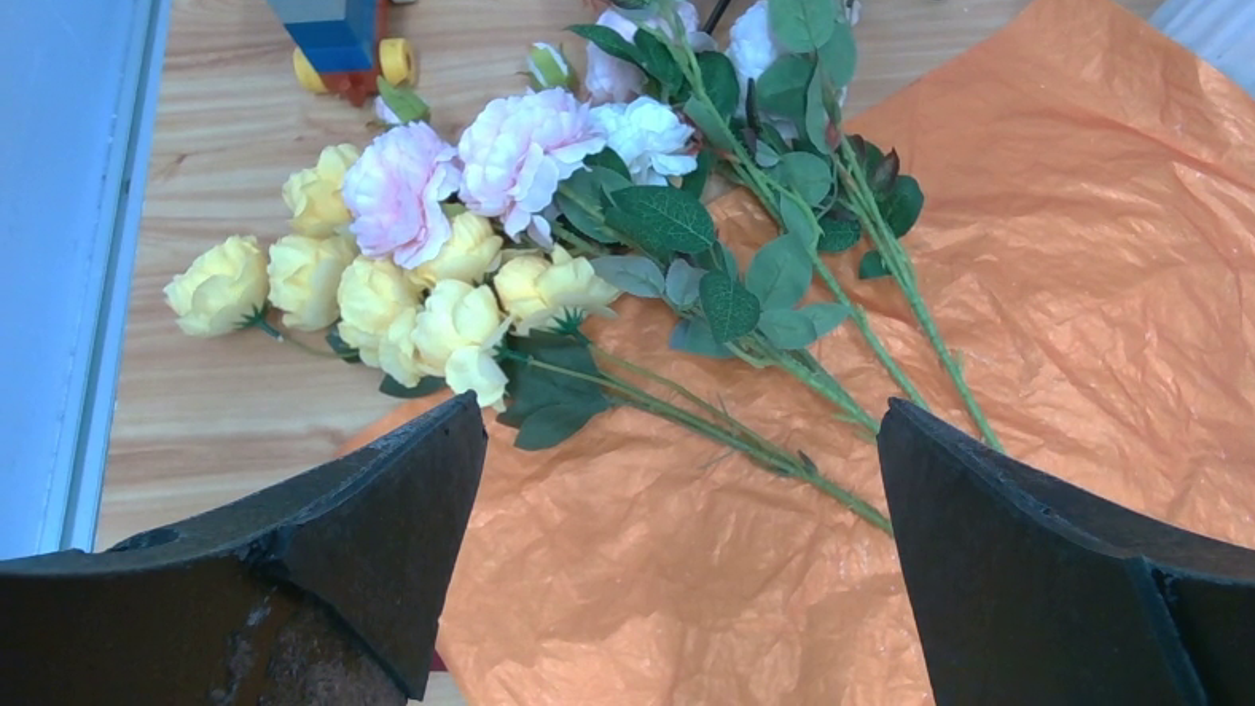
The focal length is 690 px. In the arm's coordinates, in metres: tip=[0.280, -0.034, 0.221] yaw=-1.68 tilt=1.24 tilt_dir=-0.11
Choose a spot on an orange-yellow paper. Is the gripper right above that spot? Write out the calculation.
Orange-yellow paper: at (1128, 243)
Spot straight below the gripper: (676, 509)
Offset right in the picture ≈ 0.249 m
Offset up in the picture ≈ 0.144 m
Picture right, in the arm's axes = (cos(yaw), sin(yaw)) = (cos(-1.68), sin(-1.68)) = (-0.109, -0.994)
Picture up, in the arm's axes = (-sin(yaw), cos(yaw)) = (0.994, -0.109)
Move = offset right · picture right + offset up · picture up = 0.249 · (-0.109, -0.994) + 0.144 · (0.994, -0.109) = (0.116, -0.263) m
Target = tip + move = (0.280, -0.034) + (0.116, -0.263) = (0.396, -0.297) m
Length of the move = √(0.116² + (-0.263)²) = 0.287 m
Lined up (within 0.02 m)? 0.287 ≥ 0.02, so no
